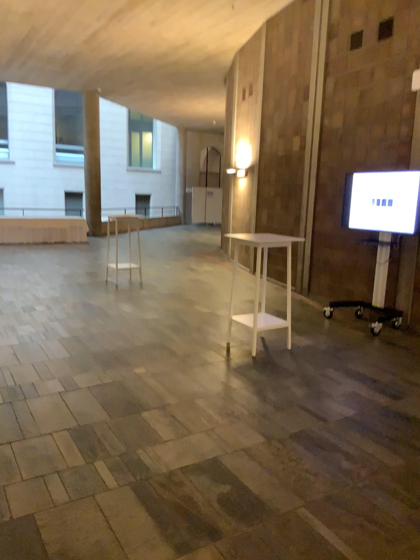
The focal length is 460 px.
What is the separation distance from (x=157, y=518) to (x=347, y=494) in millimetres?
1020

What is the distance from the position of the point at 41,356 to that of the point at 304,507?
2.83 m

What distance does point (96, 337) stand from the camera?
4.89 metres

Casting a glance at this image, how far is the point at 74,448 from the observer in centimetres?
282

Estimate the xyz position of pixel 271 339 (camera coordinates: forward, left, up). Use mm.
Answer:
(4816, -648, -681)

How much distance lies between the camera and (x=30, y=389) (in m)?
3.60

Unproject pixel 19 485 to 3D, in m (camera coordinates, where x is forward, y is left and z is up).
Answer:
(2.47, 1.01, -1.13)

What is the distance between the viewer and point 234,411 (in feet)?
11.1

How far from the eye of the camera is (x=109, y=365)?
4.16m

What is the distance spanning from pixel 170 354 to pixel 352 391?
1715 millimetres

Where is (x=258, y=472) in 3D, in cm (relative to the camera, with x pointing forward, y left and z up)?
(264, -28, -114)

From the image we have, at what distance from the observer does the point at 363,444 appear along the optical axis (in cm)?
297

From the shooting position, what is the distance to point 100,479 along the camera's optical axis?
99.9 inches

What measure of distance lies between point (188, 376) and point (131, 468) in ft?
4.59

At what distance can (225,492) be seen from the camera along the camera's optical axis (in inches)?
96.9

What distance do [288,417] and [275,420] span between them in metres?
0.11

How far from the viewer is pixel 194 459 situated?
9.02 ft
